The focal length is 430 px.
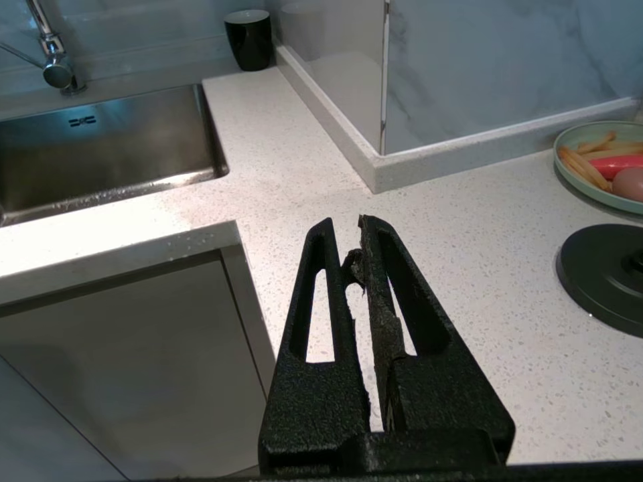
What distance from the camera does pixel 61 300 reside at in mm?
540

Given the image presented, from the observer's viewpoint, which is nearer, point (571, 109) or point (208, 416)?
point (571, 109)

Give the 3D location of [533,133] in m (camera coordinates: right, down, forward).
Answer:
(0.279, -0.142, 0.567)

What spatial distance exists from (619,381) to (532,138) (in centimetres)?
34.3

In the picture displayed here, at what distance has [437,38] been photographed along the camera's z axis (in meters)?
0.46

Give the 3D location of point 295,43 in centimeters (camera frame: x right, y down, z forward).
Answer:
(-4.7, -34.9, 76.3)

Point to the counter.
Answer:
[461, 234]

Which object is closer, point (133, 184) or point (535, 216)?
point (535, 216)

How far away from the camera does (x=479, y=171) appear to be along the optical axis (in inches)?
22.23

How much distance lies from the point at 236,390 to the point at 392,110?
22.17 inches

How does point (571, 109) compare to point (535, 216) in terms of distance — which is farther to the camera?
point (571, 109)

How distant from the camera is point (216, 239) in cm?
54.0

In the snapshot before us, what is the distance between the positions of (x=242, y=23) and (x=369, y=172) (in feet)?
1.60

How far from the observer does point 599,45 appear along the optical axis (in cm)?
52.7

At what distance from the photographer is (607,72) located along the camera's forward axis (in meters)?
0.56

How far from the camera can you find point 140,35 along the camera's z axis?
880 mm

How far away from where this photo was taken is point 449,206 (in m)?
0.51

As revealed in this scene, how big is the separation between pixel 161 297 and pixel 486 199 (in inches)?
17.32
